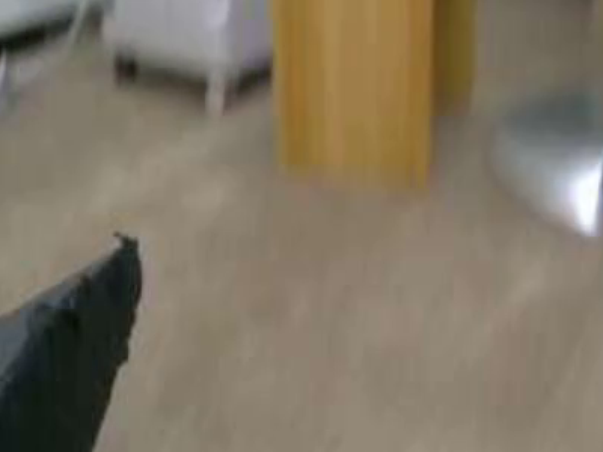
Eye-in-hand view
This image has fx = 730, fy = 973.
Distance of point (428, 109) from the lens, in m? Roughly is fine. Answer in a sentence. Point (428, 109) is at a depth of 1.02 metres.
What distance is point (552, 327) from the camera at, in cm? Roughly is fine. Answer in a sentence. In this image, the depth of point (552, 327) is roughly 76 centimetres.
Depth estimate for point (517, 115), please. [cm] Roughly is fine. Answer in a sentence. From where the picture was taken, point (517, 115) is about 118 centimetres away.
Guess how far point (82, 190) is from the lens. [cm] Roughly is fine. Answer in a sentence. From where the picture was taken, point (82, 190) is about 111 centimetres away.
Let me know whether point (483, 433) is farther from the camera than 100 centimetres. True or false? False
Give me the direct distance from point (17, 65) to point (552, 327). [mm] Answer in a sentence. A straight line from point (17, 65) to point (552, 327) would be 1198 millimetres long.
